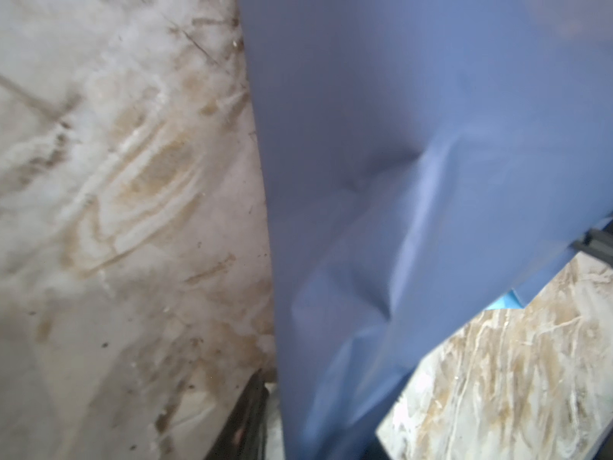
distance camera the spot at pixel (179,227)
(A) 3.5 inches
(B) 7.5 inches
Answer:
(A) 3.5 inches
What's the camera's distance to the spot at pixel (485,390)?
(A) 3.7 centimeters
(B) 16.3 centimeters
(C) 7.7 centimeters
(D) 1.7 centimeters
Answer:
(B) 16.3 centimeters
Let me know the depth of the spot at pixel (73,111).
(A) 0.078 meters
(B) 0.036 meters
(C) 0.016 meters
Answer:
(A) 0.078 meters
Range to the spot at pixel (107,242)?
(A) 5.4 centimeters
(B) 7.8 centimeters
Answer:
(B) 7.8 centimeters
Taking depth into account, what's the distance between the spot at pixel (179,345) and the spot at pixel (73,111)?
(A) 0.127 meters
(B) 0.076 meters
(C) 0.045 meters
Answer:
(B) 0.076 meters
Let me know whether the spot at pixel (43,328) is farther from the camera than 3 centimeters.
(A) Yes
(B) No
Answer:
(A) Yes
